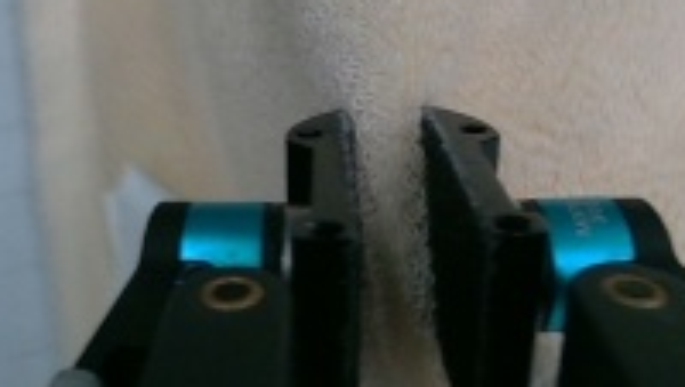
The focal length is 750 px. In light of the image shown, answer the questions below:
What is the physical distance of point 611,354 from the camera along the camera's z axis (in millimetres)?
63

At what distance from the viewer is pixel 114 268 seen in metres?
0.169

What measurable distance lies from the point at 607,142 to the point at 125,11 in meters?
0.129

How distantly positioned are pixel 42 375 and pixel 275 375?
117mm

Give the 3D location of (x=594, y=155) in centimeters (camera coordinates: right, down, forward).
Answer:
(5.5, -0.8, 16.5)

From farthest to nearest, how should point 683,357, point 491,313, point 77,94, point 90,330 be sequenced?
point 77,94 → point 90,330 → point 491,313 → point 683,357

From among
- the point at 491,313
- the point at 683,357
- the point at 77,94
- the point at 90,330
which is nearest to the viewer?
the point at 683,357

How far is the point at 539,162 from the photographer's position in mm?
162

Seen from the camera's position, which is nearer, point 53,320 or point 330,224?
point 330,224

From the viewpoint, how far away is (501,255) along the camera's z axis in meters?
0.081

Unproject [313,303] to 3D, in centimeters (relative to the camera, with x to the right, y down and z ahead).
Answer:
(-0.3, 1.2, 8.2)

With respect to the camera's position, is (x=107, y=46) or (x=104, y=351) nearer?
(x=104, y=351)

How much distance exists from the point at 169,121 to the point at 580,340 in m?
0.139

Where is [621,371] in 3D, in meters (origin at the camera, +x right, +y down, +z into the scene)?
(0.022, 0.014, 0.061)

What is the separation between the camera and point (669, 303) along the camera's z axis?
0.229 ft

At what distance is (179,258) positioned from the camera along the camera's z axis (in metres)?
0.083

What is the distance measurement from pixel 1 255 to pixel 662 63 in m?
0.160

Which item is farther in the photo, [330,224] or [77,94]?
[77,94]

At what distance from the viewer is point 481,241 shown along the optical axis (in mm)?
83

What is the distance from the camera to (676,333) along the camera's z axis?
0.215ft

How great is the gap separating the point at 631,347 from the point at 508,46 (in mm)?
118

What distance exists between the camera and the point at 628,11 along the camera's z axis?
18.0 cm
